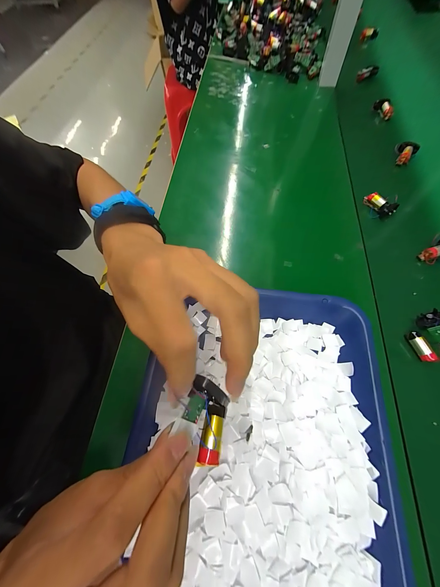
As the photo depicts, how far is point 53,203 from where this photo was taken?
24.1 cm

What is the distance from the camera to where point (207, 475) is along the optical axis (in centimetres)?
19.9

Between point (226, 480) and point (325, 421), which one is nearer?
point (226, 480)

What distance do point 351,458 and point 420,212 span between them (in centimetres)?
87.8

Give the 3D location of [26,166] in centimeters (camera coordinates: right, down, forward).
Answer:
(-19.1, -12.6, 21.2)

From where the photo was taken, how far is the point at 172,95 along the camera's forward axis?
117.3cm

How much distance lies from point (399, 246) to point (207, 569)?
0.980m

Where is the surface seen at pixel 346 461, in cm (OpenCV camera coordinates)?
(12.1, 16.2, 20.6)

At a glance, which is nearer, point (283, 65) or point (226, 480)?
point (226, 480)

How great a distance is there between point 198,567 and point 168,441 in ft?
0.528

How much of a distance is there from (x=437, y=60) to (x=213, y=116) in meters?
0.732

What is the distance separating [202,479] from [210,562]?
6.0 centimetres

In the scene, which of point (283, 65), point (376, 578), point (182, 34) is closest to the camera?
point (376, 578)

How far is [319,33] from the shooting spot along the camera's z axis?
682mm

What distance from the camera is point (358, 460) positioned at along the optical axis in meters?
0.207

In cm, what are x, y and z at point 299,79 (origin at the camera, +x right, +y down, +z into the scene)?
(20.9, -56.2, 56.5)

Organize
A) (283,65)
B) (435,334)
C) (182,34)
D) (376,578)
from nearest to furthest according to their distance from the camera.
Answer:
(376,578) → (435,334) → (283,65) → (182,34)

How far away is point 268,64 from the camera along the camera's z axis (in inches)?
22.82

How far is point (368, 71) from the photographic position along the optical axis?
21.89 inches

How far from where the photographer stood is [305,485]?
0.197 metres

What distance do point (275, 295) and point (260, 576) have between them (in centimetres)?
25.3

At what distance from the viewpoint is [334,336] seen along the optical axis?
27.6 cm
